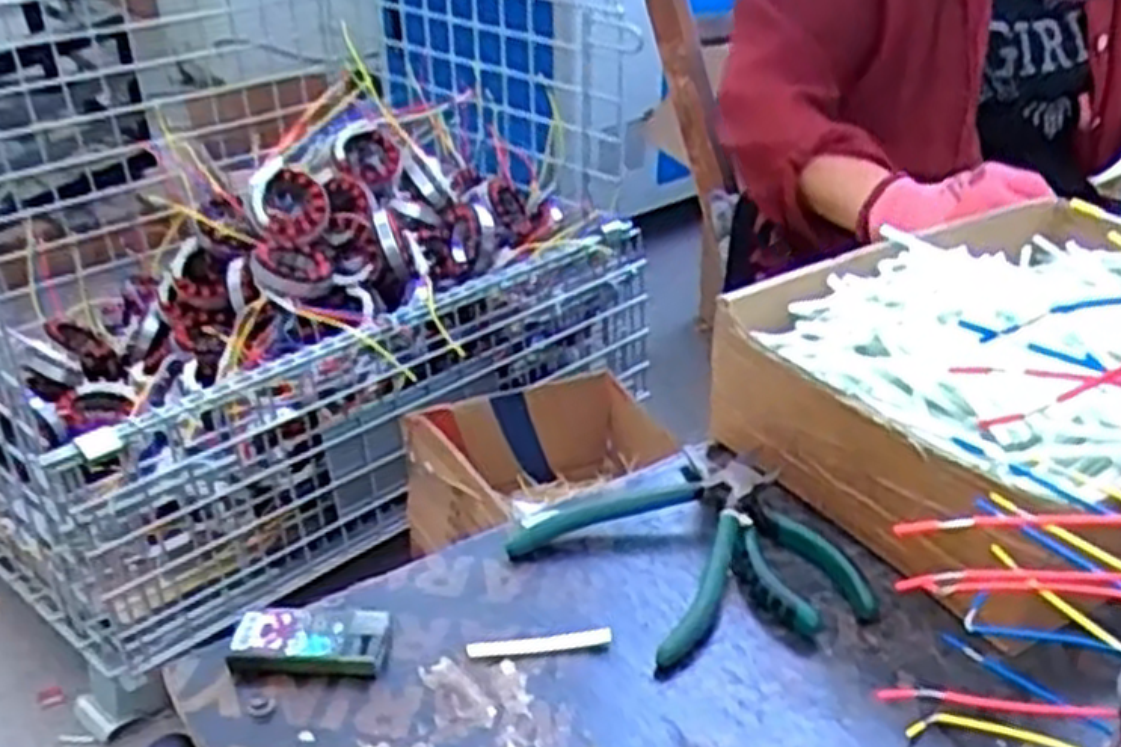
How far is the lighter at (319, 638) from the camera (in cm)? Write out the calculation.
Edges: (231, 637), (390, 645)
Actual size ≈ 7.3 cm
Apparent size = √((390 - 231)² + (645 - 637)²) = 159 px
Focal length ≈ 1100 px
Distance from the camera = focal length · actual size / apparent size = 1100 · 7.3 / 159 = 50.5 cm
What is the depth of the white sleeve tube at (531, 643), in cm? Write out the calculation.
Edges: (466, 654), (612, 637)
Actual size ≈ 7.0 cm
Apparent size = √((612 - 466)² + (654 - 637)²) = 147 px
Distance from the camera = focal length · actual size / apparent size = 1100 · 7.0 / 147 = 52.4 cm
